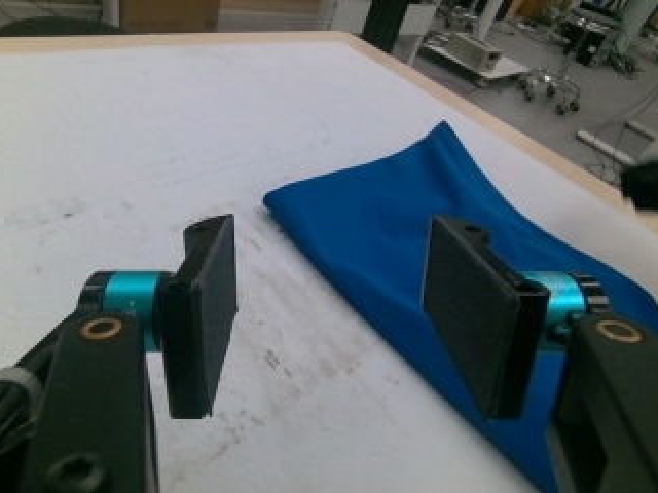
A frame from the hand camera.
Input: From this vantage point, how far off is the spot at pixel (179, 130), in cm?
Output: approx. 32.7 cm
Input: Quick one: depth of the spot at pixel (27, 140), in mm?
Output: approx. 269 mm
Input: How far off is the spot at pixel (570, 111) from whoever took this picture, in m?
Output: approx. 2.793 m
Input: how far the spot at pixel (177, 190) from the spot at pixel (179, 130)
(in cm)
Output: approx. 7.4 cm
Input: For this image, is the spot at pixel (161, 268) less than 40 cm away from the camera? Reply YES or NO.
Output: YES
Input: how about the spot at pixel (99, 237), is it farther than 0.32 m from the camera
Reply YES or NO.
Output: NO
